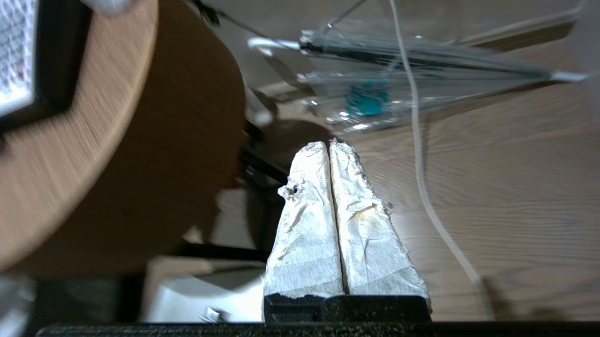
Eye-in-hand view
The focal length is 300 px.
Range to the surface at [117, 111]? Answer: 25.6 cm.
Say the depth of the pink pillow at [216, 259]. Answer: There isn't a pink pillow in this view.
Where in the image do you see the folded umbrella, and how far from the camera (in cm)? Answer: [421, 51], 61.7 cm
